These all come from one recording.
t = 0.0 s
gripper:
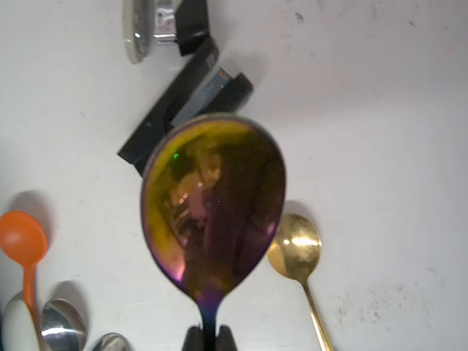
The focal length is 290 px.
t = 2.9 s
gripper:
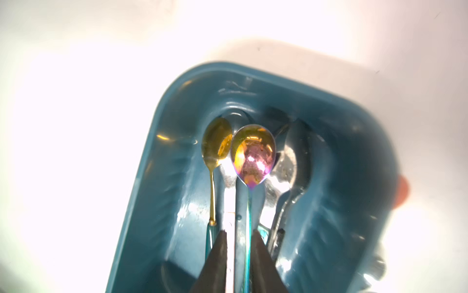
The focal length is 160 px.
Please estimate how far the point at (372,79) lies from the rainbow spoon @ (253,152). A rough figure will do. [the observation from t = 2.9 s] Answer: Estimated: 13cm.
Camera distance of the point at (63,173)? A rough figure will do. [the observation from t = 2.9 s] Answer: The depth is 20cm.
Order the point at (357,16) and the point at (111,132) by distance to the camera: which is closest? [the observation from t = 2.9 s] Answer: The point at (357,16) is nearer.
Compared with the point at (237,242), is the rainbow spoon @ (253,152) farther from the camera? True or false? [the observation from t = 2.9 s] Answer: False
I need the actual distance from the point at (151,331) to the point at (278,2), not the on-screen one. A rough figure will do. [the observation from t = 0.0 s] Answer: Around 26cm, point to point.
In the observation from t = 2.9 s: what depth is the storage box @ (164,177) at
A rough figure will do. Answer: Roughly 15cm from the viewpoint.
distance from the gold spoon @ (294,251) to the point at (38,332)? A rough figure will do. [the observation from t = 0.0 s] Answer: That's roughly 21cm.
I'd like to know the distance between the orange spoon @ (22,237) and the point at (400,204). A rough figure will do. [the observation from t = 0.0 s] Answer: I'd say 29cm.
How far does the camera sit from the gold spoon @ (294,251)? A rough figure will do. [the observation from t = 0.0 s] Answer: About 22cm.
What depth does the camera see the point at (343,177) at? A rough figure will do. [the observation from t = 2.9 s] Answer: Close to 13cm.
